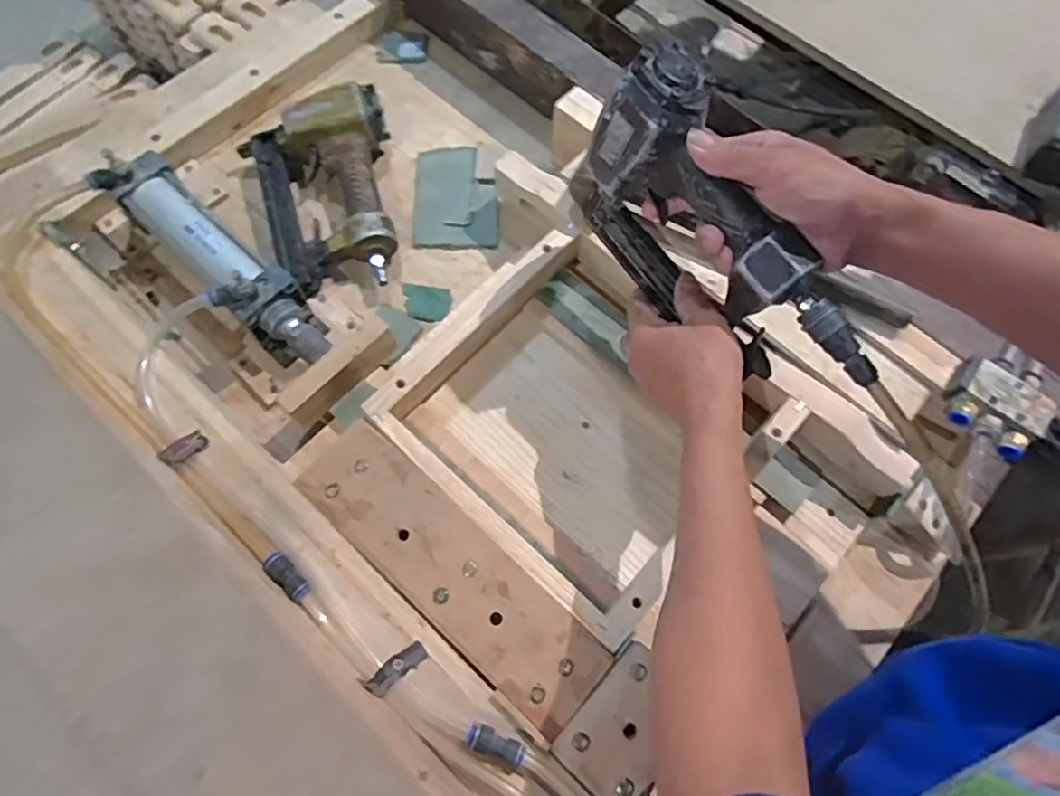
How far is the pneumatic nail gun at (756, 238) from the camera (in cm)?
47.0
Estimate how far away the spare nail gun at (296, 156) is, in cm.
65.7
